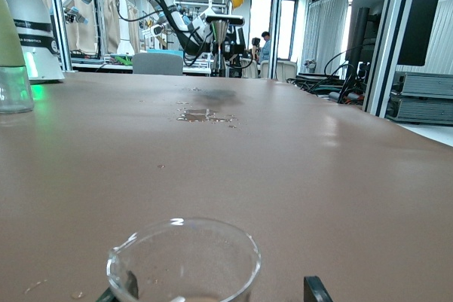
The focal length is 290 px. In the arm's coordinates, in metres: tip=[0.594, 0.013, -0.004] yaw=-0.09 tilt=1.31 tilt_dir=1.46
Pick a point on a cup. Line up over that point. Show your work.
Cup: pixel (182, 275)
Spot straight below the gripper: (218, 296)
Gap right in the image: about -0.023 m
Gap up in the image: about 0.011 m
Image right, in the arm's axes = (cos(yaw), sin(yaw)) = (cos(-0.09), sin(-0.09)) = (0.996, -0.090)
Image up, in the arm's axes = (-sin(yaw), cos(yaw)) = (0.090, 0.996)
Move = gap right * image right + gap up * image up = -0.023 * (0.996, -0.090) + 0.011 * (0.090, 0.996) = (-0.022, 0.013) m
New position = tip + move = (0.594, 0.013) + (-0.022, 0.013) = (0.572, 0.026) m
Distance to move = sqrt((-0.022)^2 + 0.013^2) = 0.026 m
Lined up to begin with (within 0.02 m)? 0.026 >= 0.02, so no
